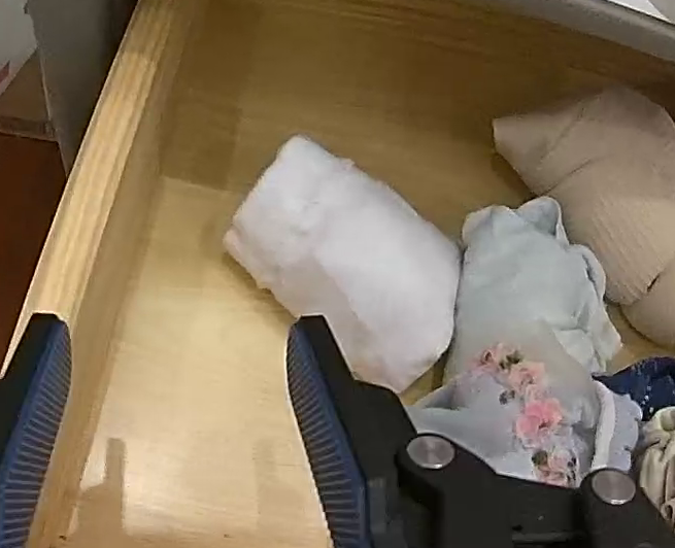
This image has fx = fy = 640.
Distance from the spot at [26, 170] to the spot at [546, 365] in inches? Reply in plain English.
I get 21.7 inches.

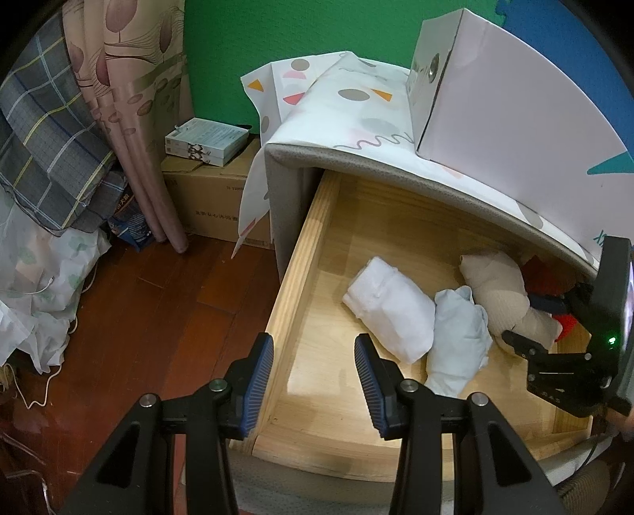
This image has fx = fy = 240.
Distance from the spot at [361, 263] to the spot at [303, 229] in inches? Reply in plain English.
I get 3.7 inches.

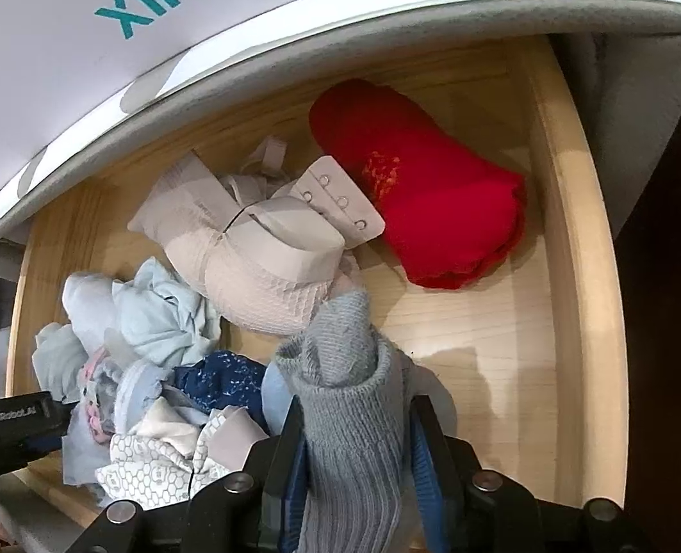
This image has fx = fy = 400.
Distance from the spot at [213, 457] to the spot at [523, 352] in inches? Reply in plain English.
I get 5.8 inches.

